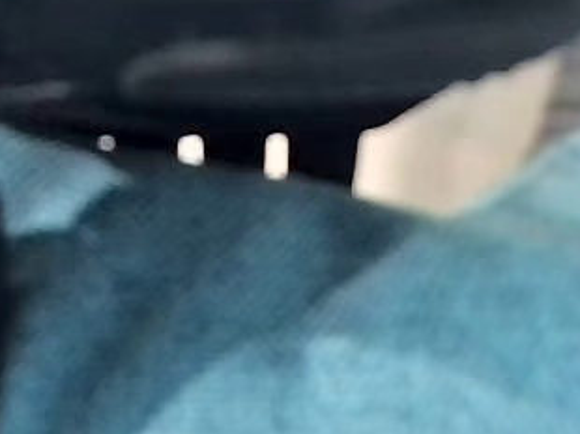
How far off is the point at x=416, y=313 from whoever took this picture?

That's 9.0cm.

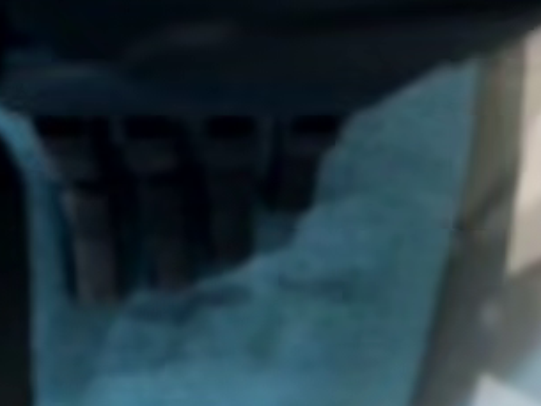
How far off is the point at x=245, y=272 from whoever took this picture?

That's 17.4cm.

